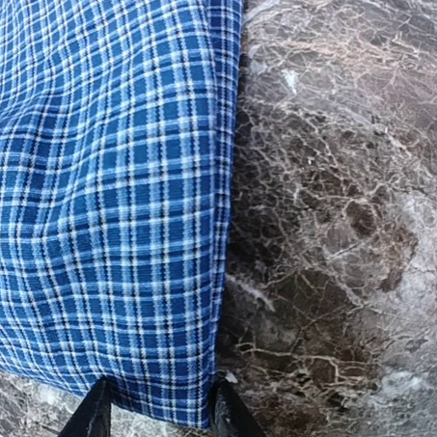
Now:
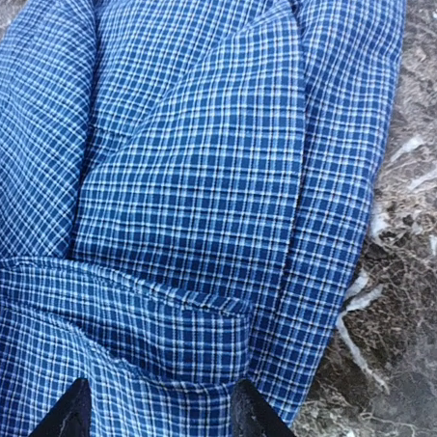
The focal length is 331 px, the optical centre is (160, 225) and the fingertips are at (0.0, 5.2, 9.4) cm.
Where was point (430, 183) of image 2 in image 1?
[269, 12]
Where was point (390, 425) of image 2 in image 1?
[291, 361]
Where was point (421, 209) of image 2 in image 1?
[260, 43]
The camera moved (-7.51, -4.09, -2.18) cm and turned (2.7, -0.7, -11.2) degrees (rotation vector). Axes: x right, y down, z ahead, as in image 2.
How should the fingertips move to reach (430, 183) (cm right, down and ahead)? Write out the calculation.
Same point in image 1: (269, 12)
Lens distortion: too large to triangulate
Depth by eye ≈ 11.9 cm
Right of the camera ≈ 12.8 cm
Down from the camera ≈ -2.0 cm
From the fingertips = (right, down, depth) − fingertips = (12.8, -2.0, 11.9) − (0.0, 5.2, 9.4) = (12.8, -7.2, 2.5) cm
Is that point where the fingertips would close? no
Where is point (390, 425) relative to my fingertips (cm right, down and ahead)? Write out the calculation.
Same point in image 1: (291, 361)
Lens distortion: too large to triangulate
Depth by eye ≈ 10.7 cm
Right of the camera ≈ 10.6 cm
Down from the camera ≈ 9.2 cm
From the fingertips = (right, down, depth) − fingertips = (10.6, 9.2, 10.7) − (0.0, 5.2, 9.4) = (10.6, 4.0, 1.3) cm
Is that point where the fingertips would close? no
